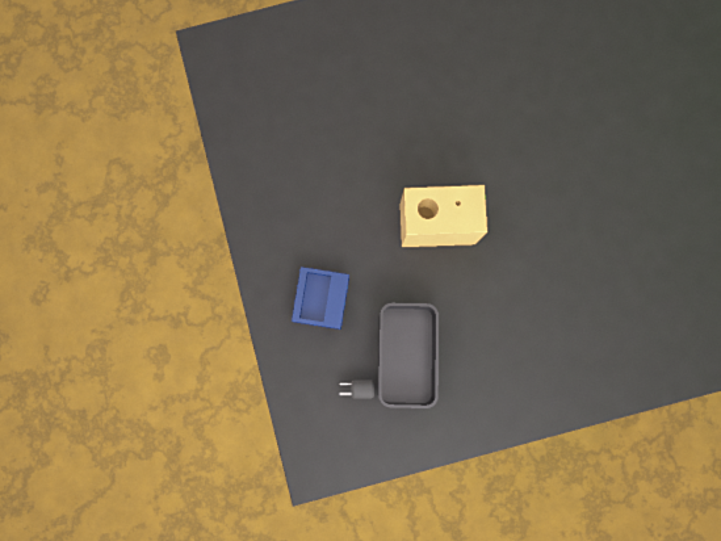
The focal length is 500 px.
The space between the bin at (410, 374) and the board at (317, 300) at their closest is 48 mm.
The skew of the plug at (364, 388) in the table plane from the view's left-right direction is 1°.
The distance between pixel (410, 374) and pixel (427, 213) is 216 mm.
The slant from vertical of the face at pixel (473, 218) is 90°.
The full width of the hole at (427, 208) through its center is 27 mm.
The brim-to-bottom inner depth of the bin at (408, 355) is 34 mm.
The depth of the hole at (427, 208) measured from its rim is 35 mm.
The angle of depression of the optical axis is 80°.
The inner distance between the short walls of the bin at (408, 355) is 126 mm.
